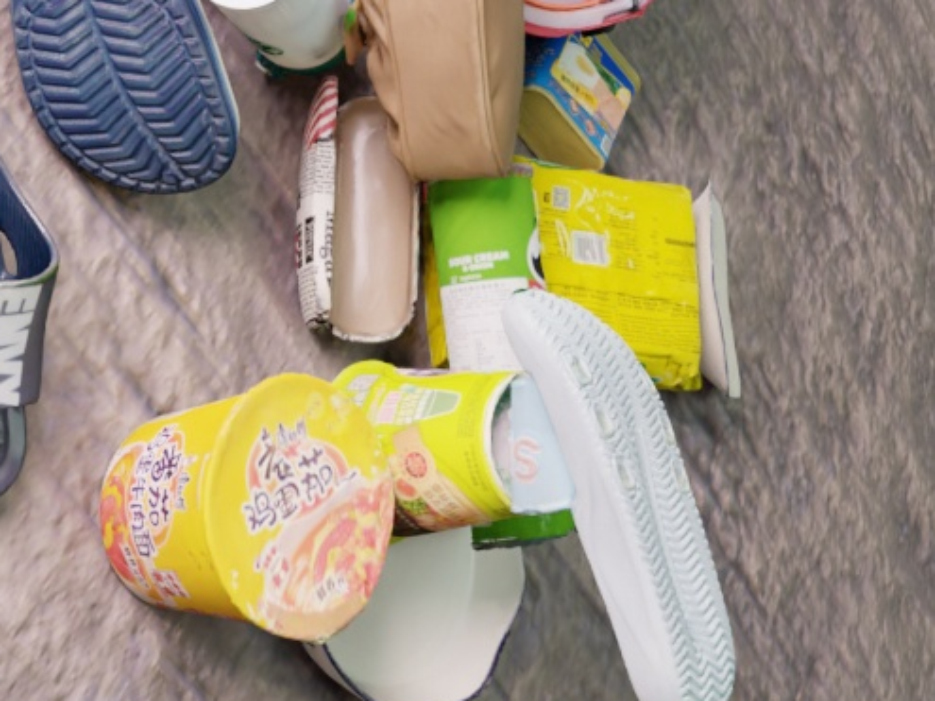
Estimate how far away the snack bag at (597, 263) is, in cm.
121.4
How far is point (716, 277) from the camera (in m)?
1.326
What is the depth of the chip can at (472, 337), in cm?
109.1
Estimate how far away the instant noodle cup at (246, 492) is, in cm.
94.6
